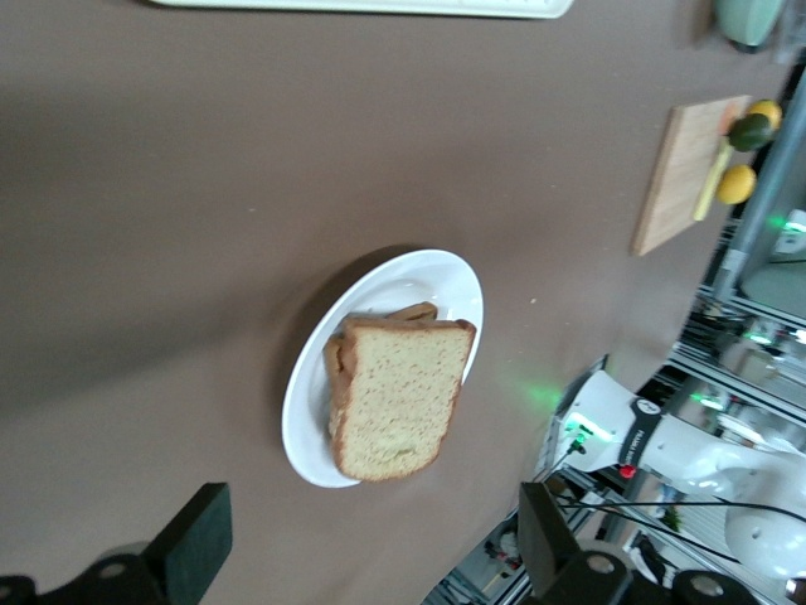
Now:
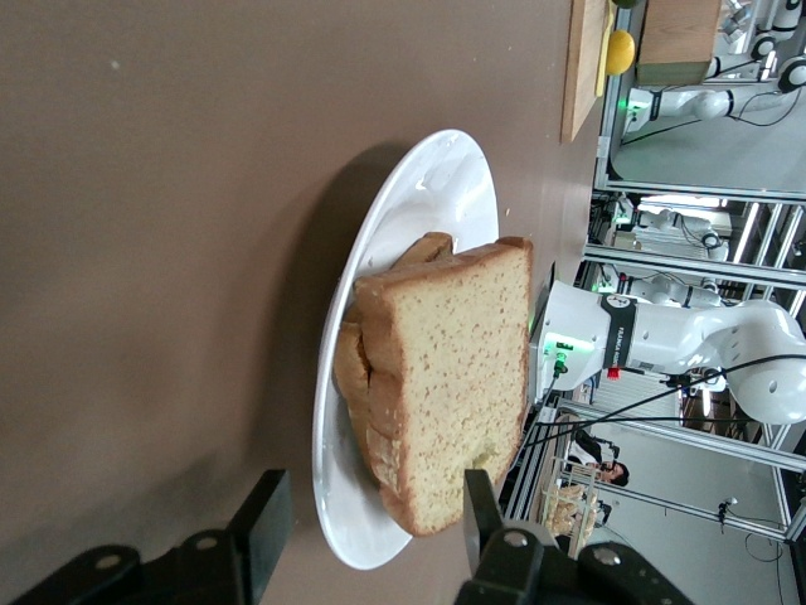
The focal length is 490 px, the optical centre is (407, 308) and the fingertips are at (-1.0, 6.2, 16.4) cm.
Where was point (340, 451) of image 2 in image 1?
[314, 407]
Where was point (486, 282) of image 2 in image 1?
[429, 342]
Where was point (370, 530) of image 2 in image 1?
[320, 461]
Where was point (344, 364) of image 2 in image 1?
[329, 360]
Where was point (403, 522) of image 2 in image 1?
[335, 461]
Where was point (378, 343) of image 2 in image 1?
[346, 353]
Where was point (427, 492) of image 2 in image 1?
[355, 450]
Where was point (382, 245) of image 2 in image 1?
[382, 301]
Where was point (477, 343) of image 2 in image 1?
[413, 376]
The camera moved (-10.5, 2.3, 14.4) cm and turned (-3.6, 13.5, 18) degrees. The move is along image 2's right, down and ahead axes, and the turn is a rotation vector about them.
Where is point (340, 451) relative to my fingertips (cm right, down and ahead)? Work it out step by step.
Match in image 1: (314, 407)
Lens distortion: small
Without the rotation = (314, 407) rotated by (3.6, -13.5, -18) degrees = (224, 425)
Disparity in x = 224 - 340 = -116 px
Pixels from centre = 224 - 407 = -183 px
Depth = (focal length * move right - pixels from centre * move ahead) / disparity = (490 * (-10.5) - (-183) * 14.4) / (-116) = (-5145 - (-2635.2)) / (-116) = -2509.8 / (-116) = 21.6 cm
Right of the camera = (x - centre x) * depth / focal length = (340 - 407) * 21.6 / 490 = -3.0 cm
Down from the camera = (y - centre y) * depth / focal length = (451 - 308) * 21.6 / 490 = 6.3 cm
Offset = (right, down, depth) - fingertips = (-3.0, 6.3, 21.6) - (-1.0, 6.2, 16.4) = (-2.0, 0.1, 5.2) cm
Between the fingers? no
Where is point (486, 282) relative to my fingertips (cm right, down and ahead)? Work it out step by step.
Match in image 1: (429, 342)
Lens distortion: small
Without the rotation = (429, 342) rotated by (3.6, -13.5, -18) degrees = (319, 321)
Disparity in x = 319 - 486 = -167 px
Pixels from centre = 319 - 407 = -88 px
Depth = (focal length * move right - pixels from centre * move ahead) / disparity = (490 * (-10.5) - (-88) * 14.4) / (-167) = (-5145 - (-1267.2)) / (-167) = -3877.8 / (-167) = 23.2 cm
Right of the camera = (x - centre x) * depth / focal length = (486 - 407) * 23.2 / 490 = 3.7 cm
Down from the camera = (y - centre y) * depth / focal length = (282 - 308) * 23.2 / 490 = -1.2 cm
Offset = (right, down, depth) - fingertips = (3.7, -1.2, 23.2) - (-1.0, 6.2, 16.4) = (4.7, -7.4, 6.8) cm
Between the fingers? no
